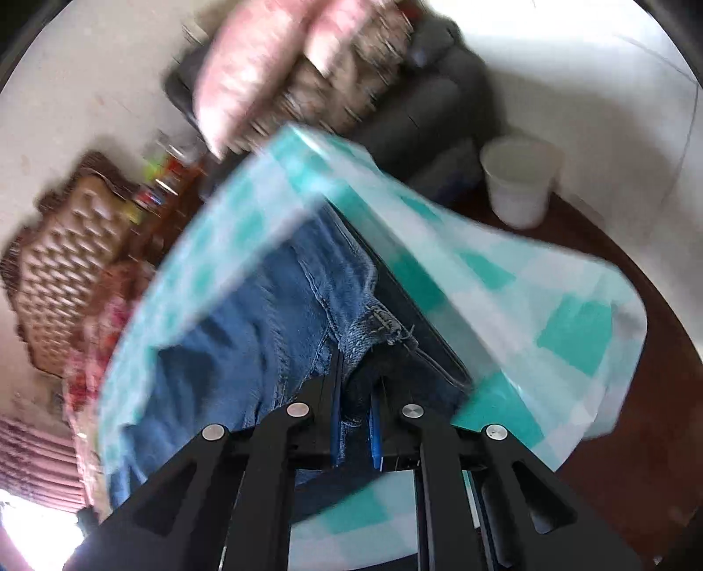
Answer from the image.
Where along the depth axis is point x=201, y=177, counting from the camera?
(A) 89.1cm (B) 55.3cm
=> (A) 89.1cm
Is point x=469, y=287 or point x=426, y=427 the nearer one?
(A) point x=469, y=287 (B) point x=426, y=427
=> (B) point x=426, y=427
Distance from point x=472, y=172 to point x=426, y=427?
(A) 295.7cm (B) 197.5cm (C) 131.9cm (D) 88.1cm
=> (D) 88.1cm
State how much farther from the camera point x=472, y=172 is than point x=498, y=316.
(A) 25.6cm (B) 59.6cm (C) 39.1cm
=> (B) 59.6cm
